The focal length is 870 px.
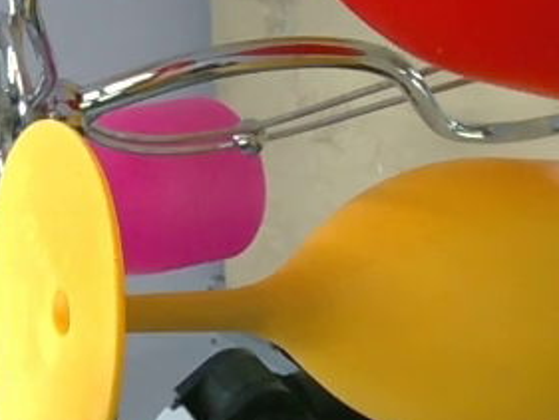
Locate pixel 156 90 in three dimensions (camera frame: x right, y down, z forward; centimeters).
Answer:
(-3.4, -3.3, 24.9)

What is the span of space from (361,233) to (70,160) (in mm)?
76

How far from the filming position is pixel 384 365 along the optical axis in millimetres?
195

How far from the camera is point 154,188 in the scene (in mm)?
392

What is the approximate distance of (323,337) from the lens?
195 mm

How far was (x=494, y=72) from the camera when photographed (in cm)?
21.2

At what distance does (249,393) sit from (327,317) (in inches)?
17.02

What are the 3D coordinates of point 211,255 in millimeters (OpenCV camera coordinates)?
(-32, 23, 418)

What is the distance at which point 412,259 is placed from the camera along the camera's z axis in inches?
7.74

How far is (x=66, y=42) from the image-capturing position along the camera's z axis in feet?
2.781

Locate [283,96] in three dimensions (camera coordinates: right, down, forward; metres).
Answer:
(0.004, -0.097, 0.768)

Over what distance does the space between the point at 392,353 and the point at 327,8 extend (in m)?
0.532

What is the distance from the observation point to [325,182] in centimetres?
72.2

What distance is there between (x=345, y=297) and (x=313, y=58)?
87 mm

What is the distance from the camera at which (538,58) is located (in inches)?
8.06

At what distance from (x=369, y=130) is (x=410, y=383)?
0.475 metres

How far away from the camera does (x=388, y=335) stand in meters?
0.193

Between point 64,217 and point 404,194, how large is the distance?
0.293ft
